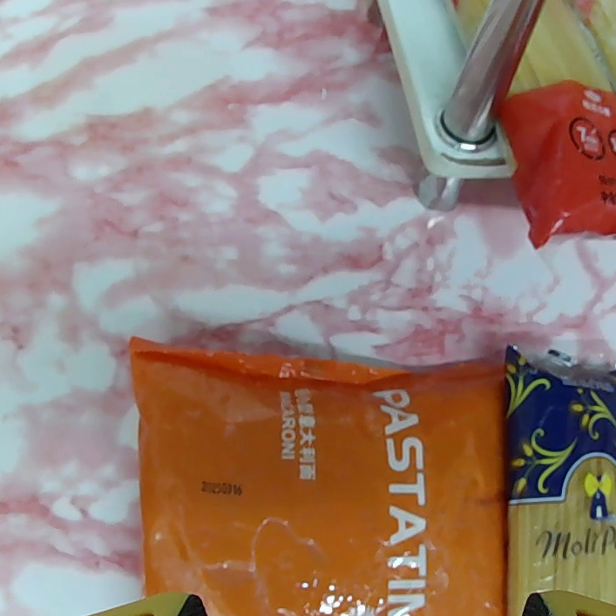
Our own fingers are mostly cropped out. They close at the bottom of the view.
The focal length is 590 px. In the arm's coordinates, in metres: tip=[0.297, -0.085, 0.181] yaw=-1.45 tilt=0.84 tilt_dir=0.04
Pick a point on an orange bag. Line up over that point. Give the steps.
Orange bag: at (329, 504)
Where the gripper would land: (303, 572)
Gap right in the image ≈ 0.010 m
Gap up in the image ≈ 0.027 m
Image right, in the arm's axes = (cos(yaw), sin(yaw)) = (cos(-1.45), sin(-1.45)) = (0.121, -0.993)
Image up, in the arm's axes = (-sin(yaw), cos(yaw)) = (0.993, 0.121)
Move = gap right × image right + gap up × image up = 0.010 × (0.121, -0.993) + 0.027 × (0.993, 0.121) = (0.028, -0.007) m
Goal = tip + move = (0.297, -0.085) + (0.028, -0.007) = (0.325, -0.092) m
Distance to move = √(0.028² + (-0.007)²) = 0.029 m
Already lined up (within 0.02 m)? 0.029 ≥ 0.02, so no
